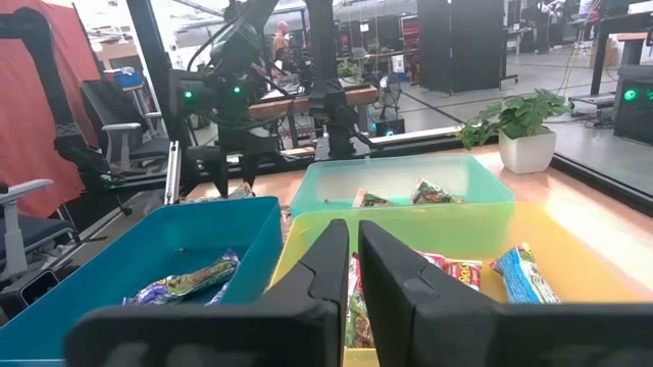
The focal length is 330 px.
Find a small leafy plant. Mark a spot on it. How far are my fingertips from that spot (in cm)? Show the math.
Where the fingertips would meet: at (358, 240), depth ≈ 10.9 cm
Small leafy plant: at (515, 115), depth ≈ 52.2 cm
Forward = object depth - fingertip depth = 52.2 - 10.9 = 41.3 cm
Right of the fingertips ≈ 28.9 cm
Down from the fingertips ≈ -12.7 cm
Straight-line distance = sqrt(forward^2 + right^2 + down^2) = sqrt(41.3^2 + 28.9^2 + (-12.7)^2) = 52.0 cm
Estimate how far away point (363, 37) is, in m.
4.11
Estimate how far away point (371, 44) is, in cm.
413.9
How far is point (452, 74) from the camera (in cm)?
417.5
